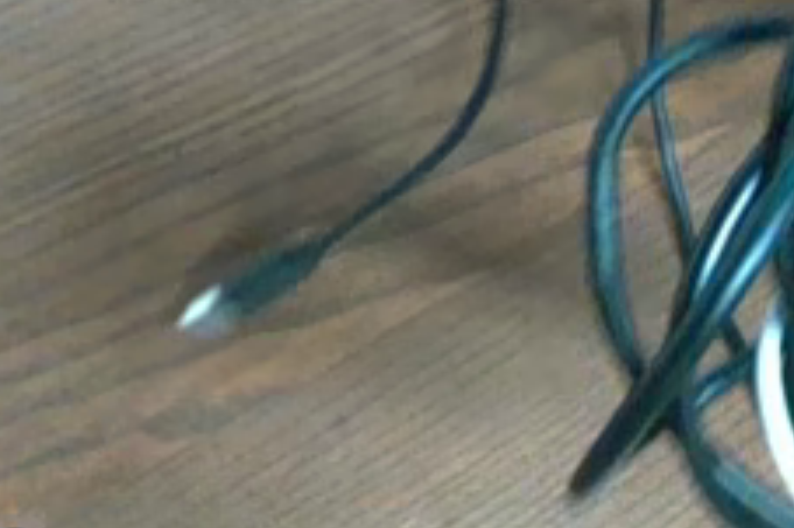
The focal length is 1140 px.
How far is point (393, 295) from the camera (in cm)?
35.1
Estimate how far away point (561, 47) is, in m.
0.39
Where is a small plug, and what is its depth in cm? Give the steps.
Position in the image: (278, 274)
Edges: (183, 331), (324, 247)
Size in pixels = sqrt((324 - 183)**2 + (331 - 247)**2) = 164 px
Physical size ~ 4.9 cm
Depth = focal length * physical size / size in pixels = 1140 * 4.9 / 164 = 34.1 cm
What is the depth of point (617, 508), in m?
0.33
